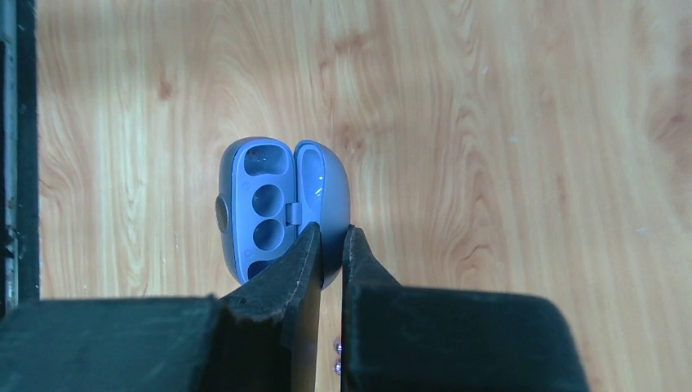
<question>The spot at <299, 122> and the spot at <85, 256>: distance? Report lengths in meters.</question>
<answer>Just about 0.214 meters.</answer>
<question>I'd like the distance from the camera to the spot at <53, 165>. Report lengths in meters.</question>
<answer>Approximately 0.303 meters.</answer>
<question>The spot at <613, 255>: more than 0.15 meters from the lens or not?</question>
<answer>Yes</answer>
